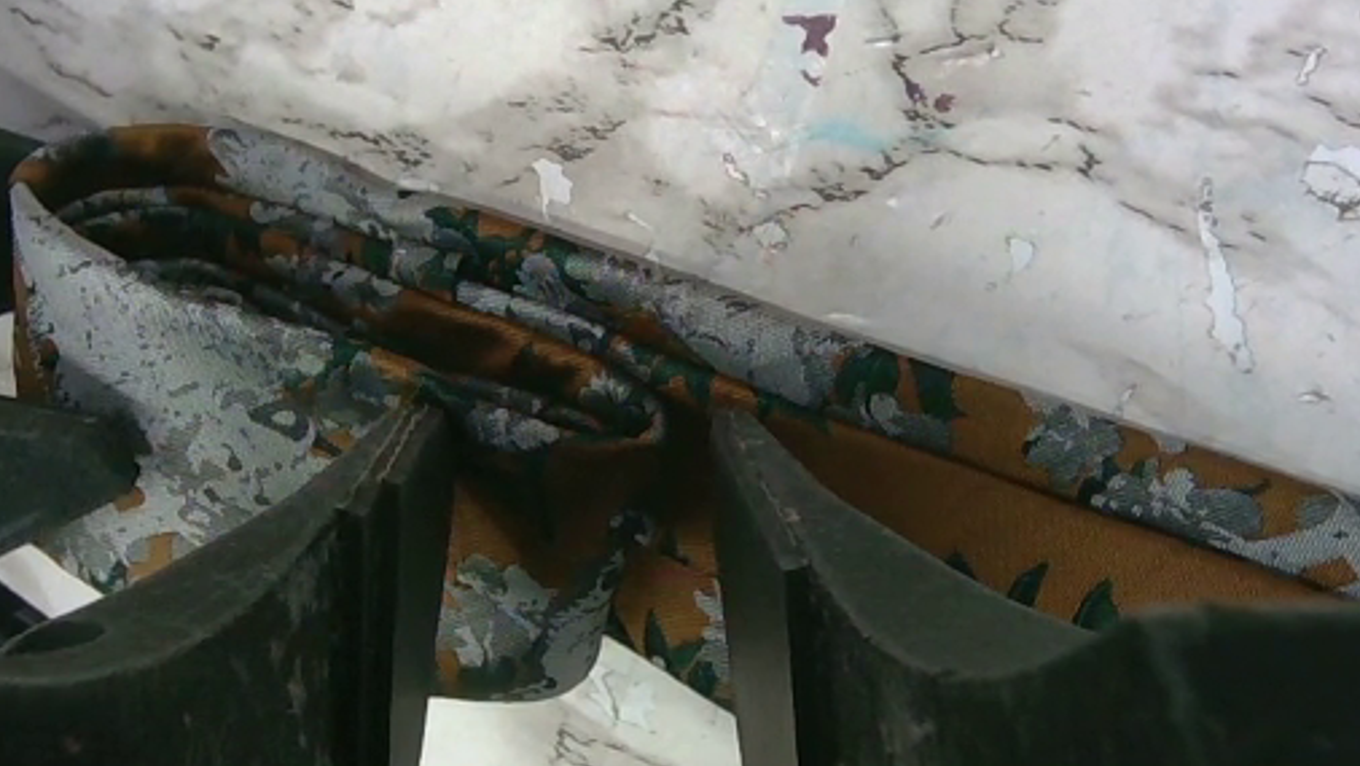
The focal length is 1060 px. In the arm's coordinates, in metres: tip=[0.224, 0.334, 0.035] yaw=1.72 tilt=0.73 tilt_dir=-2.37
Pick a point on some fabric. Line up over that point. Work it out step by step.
Fabric: pixel (581, 364)
Where the gripper would land: (574, 435)
Error right in the picture ≈ -0.002 m
Error up in the picture ≈ 0.007 m
Picture right, in the arm's axes = (cos(yaw), sin(yaw)) = (cos(1.72), sin(1.72)) = (-0.149, 0.989)
Picture up, in the arm's axes = (-sin(yaw), cos(yaw)) = (-0.989, -0.149)
Move = error right · picture right + error up · picture up = -0.002 · (-0.149, 0.989) + 0.007 · (-0.989, -0.149) = (-0.007, -0.003) m
Goal = tip + move = (0.224, 0.334) + (-0.007, -0.003) = (0.217, 0.331) m
Length of the move = √((-0.007)² + (-0.003)²) = 0.008 m
Lined up to begin with (within 0.02 m)? 0.008 < 0.02, so yes
